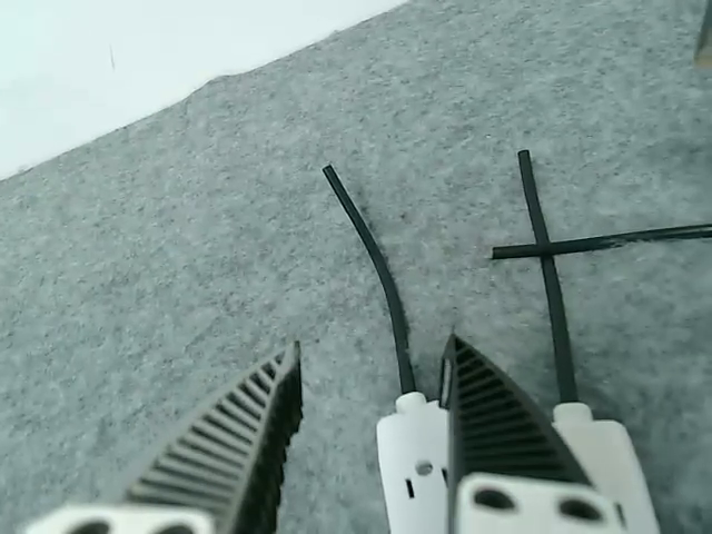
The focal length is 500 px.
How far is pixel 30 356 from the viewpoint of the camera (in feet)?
0.949

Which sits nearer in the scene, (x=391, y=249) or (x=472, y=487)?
(x=472, y=487)

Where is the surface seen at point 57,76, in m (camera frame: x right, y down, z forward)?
(-0.233, -0.151, 0.395)

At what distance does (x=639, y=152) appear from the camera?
0.233 meters

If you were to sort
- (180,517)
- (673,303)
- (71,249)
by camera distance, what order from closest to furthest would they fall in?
(180,517) → (673,303) → (71,249)

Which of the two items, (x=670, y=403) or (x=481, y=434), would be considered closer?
(x=481, y=434)

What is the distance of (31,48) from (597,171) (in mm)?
403

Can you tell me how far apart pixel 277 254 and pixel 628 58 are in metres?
0.219

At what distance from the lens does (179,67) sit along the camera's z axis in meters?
0.406

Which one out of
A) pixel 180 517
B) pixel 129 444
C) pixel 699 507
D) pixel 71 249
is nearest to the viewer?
pixel 180 517

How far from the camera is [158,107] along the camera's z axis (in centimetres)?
42.3

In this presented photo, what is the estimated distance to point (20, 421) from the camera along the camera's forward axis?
26.1 cm

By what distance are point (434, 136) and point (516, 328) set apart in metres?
0.134

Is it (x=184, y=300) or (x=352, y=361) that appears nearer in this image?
(x=352, y=361)

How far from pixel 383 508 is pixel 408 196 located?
6.01 inches

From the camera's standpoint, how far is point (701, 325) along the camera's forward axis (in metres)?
0.178

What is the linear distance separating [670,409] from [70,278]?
327 mm

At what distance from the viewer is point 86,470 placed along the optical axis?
0.227 meters

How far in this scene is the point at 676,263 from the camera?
19.4cm

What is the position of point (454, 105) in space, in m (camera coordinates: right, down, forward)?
(0.060, -0.097, 0.300)

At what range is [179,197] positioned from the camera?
0.334 m

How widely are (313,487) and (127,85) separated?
1.182 feet

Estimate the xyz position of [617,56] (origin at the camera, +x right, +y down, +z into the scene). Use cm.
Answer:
(14.6, -11.7, 27.8)
